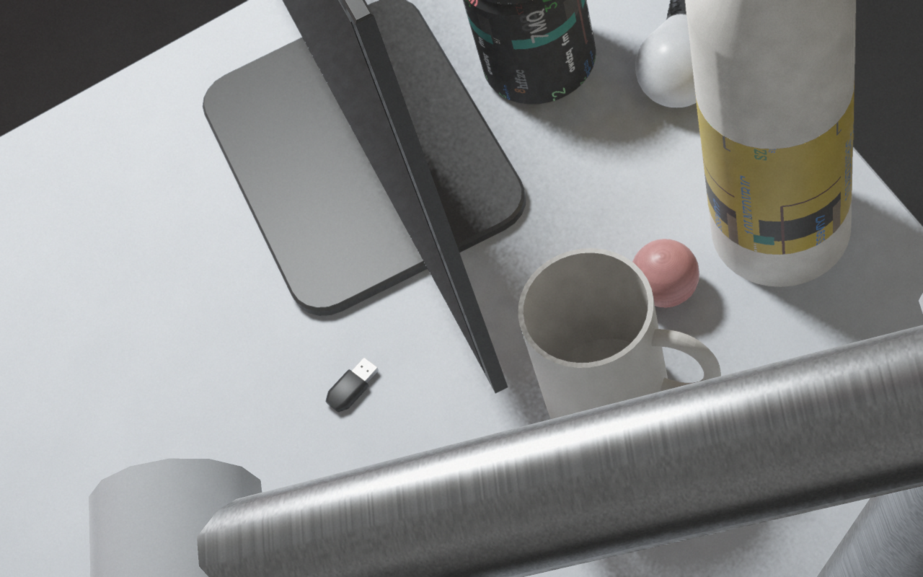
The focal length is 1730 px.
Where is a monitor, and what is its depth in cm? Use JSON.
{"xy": [334, 180], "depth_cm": 117.2}
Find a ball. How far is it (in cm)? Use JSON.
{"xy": [668, 271], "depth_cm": 105.5}
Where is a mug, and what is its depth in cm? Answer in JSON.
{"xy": [596, 326], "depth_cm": 106.7}
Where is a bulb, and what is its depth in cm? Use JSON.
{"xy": [668, 60], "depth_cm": 111.9}
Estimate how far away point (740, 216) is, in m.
1.023
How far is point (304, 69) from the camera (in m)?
1.224
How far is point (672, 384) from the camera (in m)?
1.028
